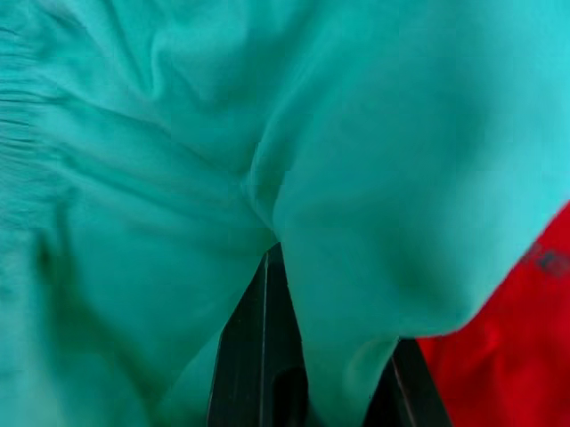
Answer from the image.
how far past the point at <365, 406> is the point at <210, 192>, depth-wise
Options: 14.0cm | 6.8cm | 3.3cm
3.3cm
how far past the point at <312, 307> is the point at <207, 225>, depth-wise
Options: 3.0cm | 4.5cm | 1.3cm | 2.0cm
3.0cm
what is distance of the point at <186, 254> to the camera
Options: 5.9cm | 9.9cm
9.9cm
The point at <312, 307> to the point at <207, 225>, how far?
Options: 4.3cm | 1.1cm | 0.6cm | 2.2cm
4.3cm
